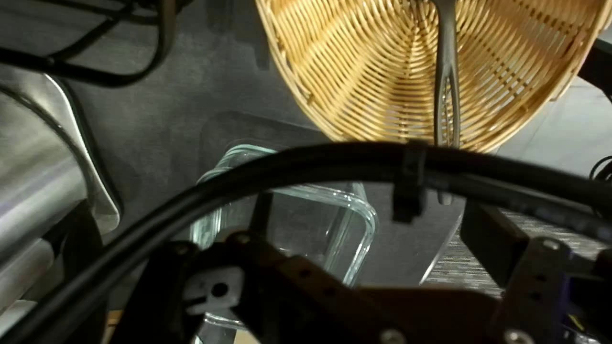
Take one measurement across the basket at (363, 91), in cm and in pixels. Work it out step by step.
Real span: about 14.5 cm
Opposite edges: (281, 76), (575, 76)
Apparent span = 575 - 281 = 294 px
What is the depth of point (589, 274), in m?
0.111
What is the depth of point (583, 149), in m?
1.211
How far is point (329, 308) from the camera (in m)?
0.078
